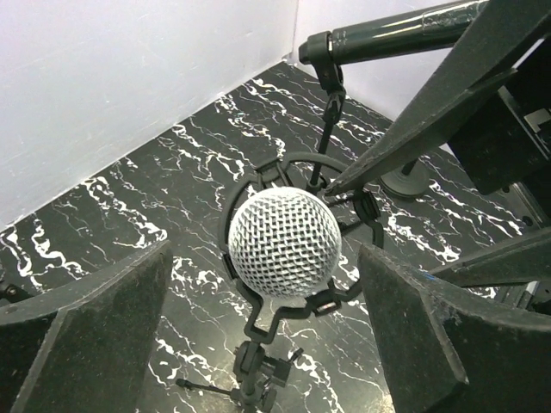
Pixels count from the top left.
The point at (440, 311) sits 0.081 meters from the camera.
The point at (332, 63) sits 0.318 meters from the camera.
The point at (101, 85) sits 0.582 meters from the camera.
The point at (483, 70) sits 0.127 meters from the camera.
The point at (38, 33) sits 0.470 meters from the camera.
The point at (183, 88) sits 0.724 meters from the camera.
